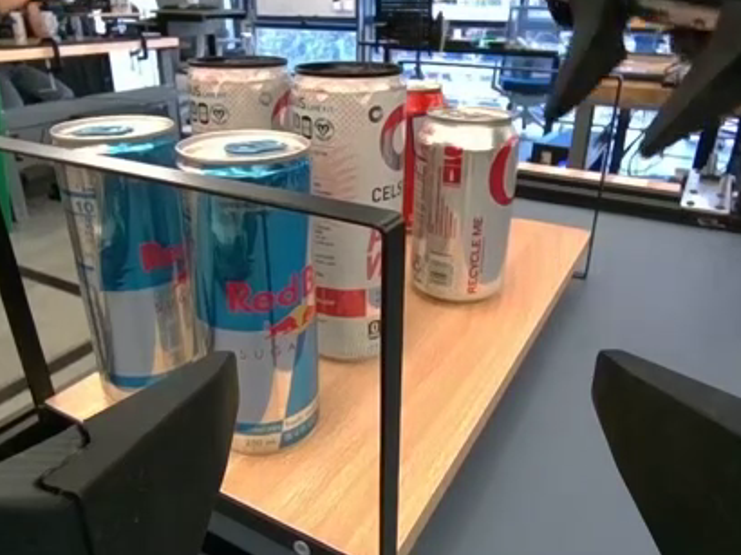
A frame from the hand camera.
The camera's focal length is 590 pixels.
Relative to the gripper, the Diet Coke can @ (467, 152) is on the right.
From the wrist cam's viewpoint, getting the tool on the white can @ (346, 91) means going up.
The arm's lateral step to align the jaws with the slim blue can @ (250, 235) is 52mm left.
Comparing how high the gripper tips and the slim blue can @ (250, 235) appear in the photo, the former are lower.
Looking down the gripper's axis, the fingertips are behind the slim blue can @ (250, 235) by 114mm.
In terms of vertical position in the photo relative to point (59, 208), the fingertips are further down.
